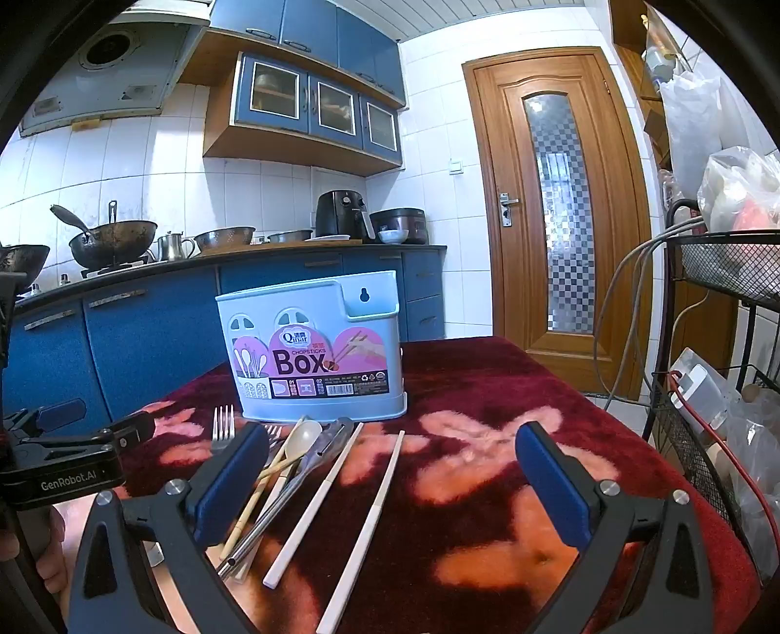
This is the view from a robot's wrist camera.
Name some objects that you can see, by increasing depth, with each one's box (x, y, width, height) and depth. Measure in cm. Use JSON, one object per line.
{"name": "white chopstick", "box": [263, 423, 100, 166], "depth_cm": 10.3}
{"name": "metal tongs", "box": [217, 418, 137, 162], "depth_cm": 23.2}
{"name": "silver fork", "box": [265, 424, 18, 24], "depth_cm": 26.2}
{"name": "silver fork", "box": [211, 405, 24, 50], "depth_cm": 27.1}
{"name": "silver metal kettle", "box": [157, 231, 39, 31], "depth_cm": 84.6}
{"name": "wooden door", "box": [466, 47, 183, 345], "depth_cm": 118.4}
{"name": "black air fryer", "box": [315, 190, 63, 53], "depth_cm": 126.1}
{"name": "rice cooker", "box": [370, 208, 59, 36], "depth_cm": 148.1}

